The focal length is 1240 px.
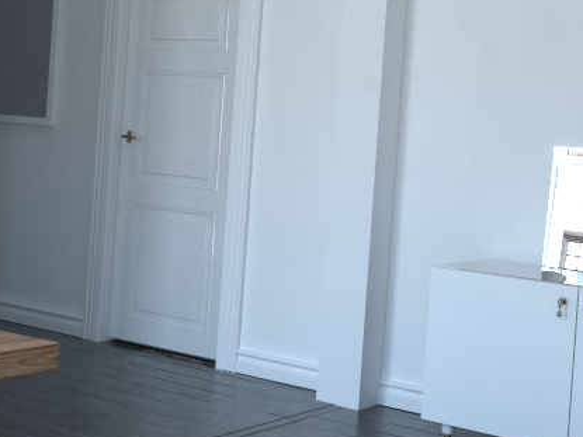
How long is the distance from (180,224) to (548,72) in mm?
2146

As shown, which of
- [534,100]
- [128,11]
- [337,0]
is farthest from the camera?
[128,11]

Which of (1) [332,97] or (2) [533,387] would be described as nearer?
(2) [533,387]

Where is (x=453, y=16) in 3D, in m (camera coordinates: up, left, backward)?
(0.91, -0.72, -5.54)

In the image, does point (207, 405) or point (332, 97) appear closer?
point (207, 405)

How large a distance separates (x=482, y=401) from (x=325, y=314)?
1.03 m

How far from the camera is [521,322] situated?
4.82 metres

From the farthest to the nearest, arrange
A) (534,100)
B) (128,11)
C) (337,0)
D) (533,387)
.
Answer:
(128,11) → (337,0) → (534,100) → (533,387)

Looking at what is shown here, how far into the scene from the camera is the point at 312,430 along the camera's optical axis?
17.1ft

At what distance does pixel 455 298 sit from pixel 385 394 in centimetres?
96

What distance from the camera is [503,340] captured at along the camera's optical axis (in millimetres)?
4861

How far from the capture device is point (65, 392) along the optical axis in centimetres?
550

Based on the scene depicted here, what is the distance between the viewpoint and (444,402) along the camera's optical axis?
501 centimetres

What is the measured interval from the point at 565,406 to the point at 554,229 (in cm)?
85

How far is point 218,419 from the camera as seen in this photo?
5264 millimetres

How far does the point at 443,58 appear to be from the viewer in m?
5.58

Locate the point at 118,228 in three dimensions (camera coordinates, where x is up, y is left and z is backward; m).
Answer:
(-0.05, 0.95, -6.73)

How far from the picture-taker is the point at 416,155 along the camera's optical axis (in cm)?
567

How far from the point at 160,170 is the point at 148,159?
11cm

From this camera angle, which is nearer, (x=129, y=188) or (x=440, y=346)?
(x=440, y=346)

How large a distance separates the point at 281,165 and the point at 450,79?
978 mm

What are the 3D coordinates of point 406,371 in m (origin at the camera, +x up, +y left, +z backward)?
(-0.69, -0.52, -5.73)

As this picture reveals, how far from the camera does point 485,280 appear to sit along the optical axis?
4895 mm
